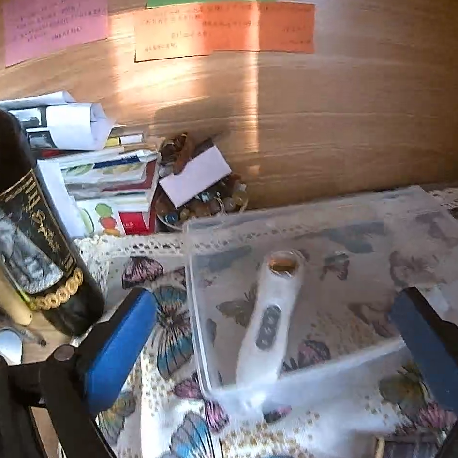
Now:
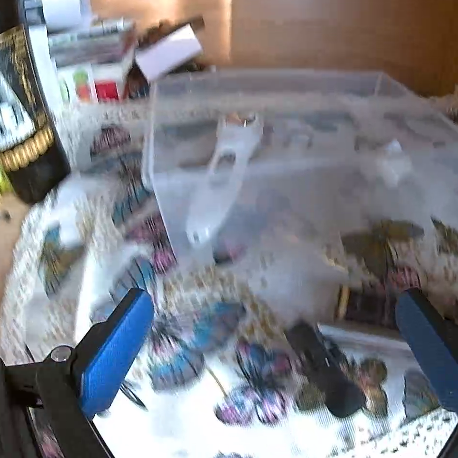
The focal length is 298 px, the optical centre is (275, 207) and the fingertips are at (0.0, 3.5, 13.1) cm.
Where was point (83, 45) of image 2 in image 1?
[102, 178]
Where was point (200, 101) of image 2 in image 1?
[232, 228]
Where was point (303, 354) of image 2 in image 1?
out of view
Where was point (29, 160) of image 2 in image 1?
[61, 301]
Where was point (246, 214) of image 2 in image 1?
[291, 372]
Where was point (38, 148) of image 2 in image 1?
[69, 290]
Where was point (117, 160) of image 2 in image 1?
[153, 298]
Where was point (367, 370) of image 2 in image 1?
out of view
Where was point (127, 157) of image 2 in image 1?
[162, 294]
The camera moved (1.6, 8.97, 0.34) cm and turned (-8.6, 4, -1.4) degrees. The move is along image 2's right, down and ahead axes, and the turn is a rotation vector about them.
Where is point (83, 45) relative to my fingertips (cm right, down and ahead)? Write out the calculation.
Match in image 1: (102, 178)
Lens distortion: too large to triangulate
Estimated depth ≈ 20.2 cm
Right of the camera ≈ -17.8 cm
Down from the camera ≈ -15.0 cm
Offset = (right, down, depth) − fingertips = (-17.8, -15.0, 20.2) − (0.0, 3.5, 13.1) = (-17.8, -18.5, 7.1) cm
Between the fingers? no
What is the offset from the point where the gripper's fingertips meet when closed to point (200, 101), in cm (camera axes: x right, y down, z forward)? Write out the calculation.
Match in image 1: (232, 228)
Lens distortion: too large to triangulate
Estimated depth ≈ 30.0 cm
Right of the camera ≈ -8.1 cm
Down from the camera ≈ -11.5 cm
Offset = (right, down, depth) − fingertips = (-8.1, -11.5, 30.0) − (0.0, 3.5, 13.1) = (-8.1, -15.0, 16.9) cm
Between the fingers? no
